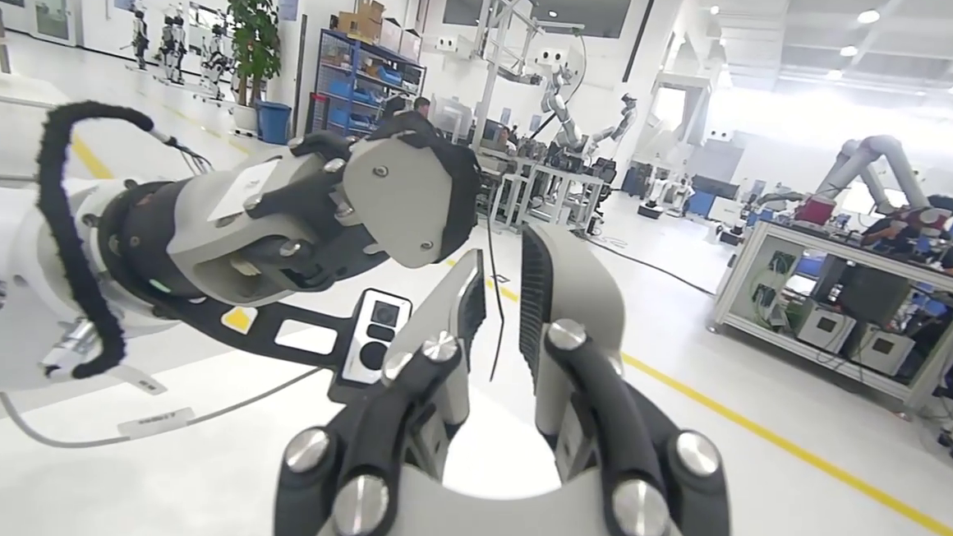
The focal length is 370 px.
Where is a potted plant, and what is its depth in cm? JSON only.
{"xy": [251, 10], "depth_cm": 392.5}
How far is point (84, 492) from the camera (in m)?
0.290
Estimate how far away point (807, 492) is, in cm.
150.2
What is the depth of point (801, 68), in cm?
588.8
